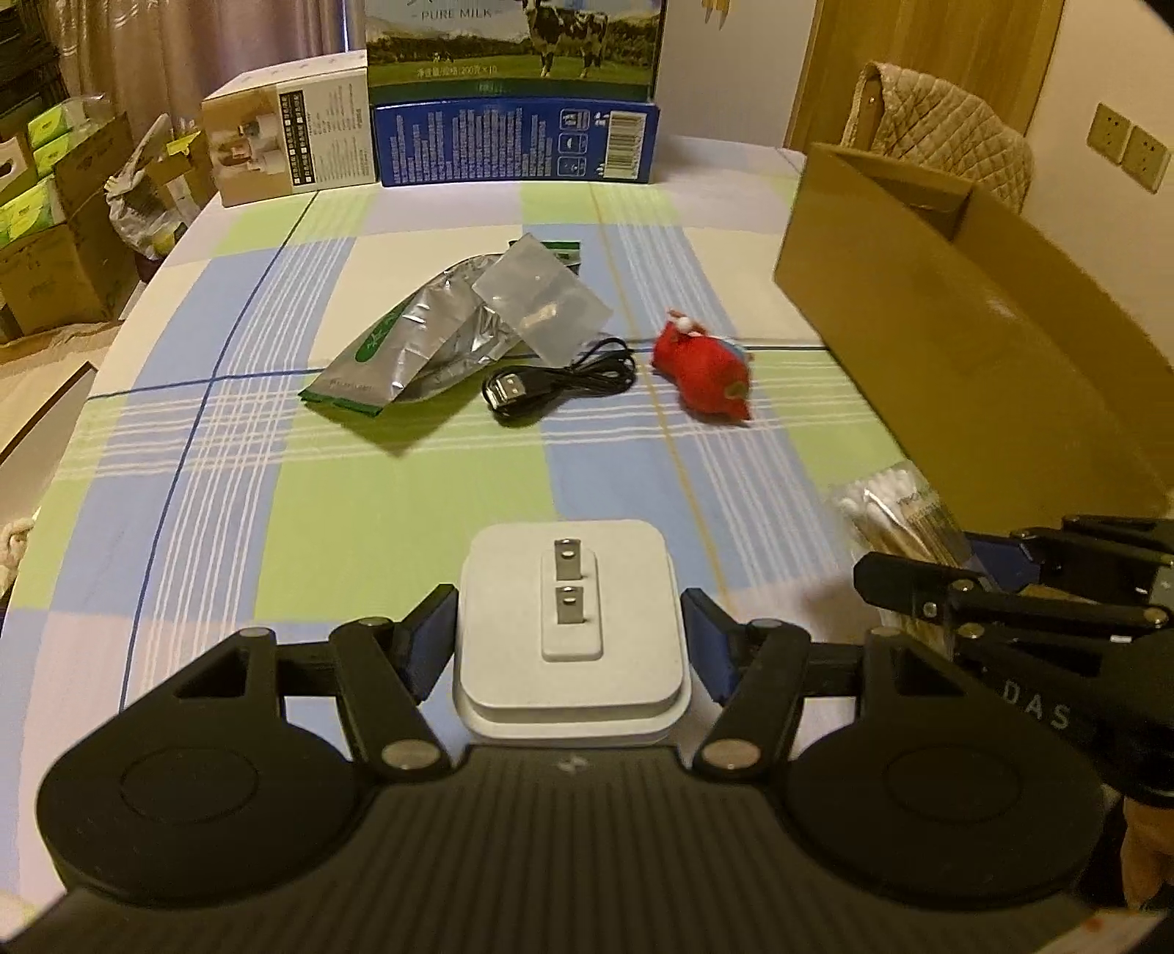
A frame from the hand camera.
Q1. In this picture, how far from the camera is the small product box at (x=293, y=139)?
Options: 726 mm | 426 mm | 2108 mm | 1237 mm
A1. 426 mm

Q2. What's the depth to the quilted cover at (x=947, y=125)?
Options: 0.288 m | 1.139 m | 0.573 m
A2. 0.573 m

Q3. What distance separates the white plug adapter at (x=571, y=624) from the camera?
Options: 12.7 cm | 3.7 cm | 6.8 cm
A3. 12.7 cm

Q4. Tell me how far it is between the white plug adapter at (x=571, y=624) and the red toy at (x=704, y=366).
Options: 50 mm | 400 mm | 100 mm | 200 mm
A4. 200 mm

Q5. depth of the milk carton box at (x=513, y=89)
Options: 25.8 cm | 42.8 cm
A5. 42.8 cm

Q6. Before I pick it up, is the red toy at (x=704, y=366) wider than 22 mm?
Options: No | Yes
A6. Yes

